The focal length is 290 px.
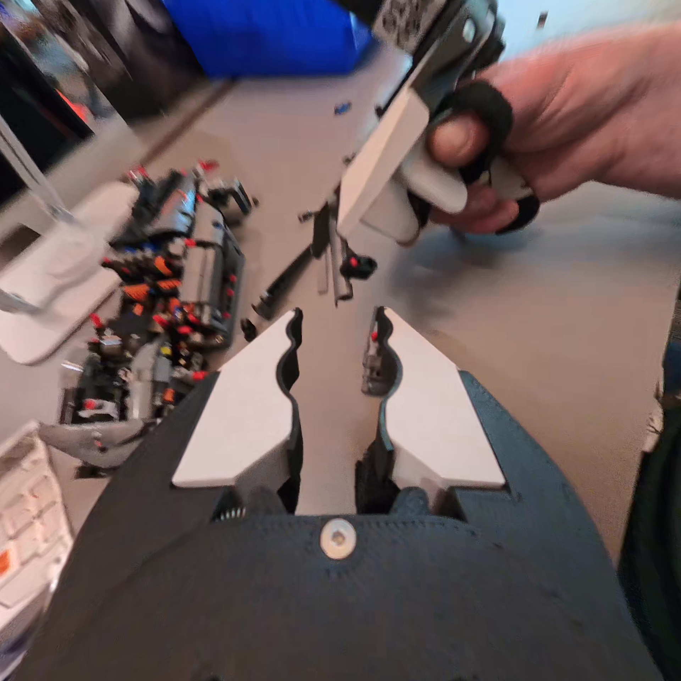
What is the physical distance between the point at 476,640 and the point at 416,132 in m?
0.157

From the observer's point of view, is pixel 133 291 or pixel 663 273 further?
pixel 133 291

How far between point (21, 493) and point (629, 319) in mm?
458

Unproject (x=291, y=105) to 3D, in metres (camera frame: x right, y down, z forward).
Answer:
(-0.068, -0.326, 0.396)

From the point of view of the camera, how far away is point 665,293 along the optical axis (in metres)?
0.193

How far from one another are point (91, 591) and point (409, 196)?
21.2cm

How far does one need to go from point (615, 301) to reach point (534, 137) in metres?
0.126

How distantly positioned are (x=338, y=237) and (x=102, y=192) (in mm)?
425

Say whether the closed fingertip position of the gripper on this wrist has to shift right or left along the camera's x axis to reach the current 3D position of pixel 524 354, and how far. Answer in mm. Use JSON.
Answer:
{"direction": "right", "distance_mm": 125}

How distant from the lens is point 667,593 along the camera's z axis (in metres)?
0.139

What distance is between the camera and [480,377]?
19.3cm

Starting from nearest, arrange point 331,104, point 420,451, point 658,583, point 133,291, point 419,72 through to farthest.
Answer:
point 420,451 → point 419,72 → point 658,583 → point 133,291 → point 331,104

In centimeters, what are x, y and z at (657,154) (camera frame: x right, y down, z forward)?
(17.7, -10.4, 16.0)

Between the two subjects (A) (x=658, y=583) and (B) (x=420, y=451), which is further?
(A) (x=658, y=583)

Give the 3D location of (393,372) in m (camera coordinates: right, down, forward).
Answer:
(0.021, 0.012, 0.111)

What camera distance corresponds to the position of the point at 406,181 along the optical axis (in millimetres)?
137

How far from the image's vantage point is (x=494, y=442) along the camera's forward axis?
0.230 feet

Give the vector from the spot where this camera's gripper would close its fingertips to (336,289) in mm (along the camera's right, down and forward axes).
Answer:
(-2, -8, -18)

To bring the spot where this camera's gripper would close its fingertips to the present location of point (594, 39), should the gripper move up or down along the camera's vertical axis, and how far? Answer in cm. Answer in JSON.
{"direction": "up", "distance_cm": 13.2}

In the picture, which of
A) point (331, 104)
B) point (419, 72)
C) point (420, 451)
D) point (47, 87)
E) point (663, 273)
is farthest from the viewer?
point (47, 87)

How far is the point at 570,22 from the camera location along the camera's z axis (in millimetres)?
352

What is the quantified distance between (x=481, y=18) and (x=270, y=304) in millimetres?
207

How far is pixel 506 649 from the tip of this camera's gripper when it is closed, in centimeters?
12.9

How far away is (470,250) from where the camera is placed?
23.9 cm

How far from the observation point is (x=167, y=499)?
59 millimetres

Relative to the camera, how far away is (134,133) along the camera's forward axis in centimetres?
45.1

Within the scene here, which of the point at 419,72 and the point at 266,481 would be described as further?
the point at 419,72
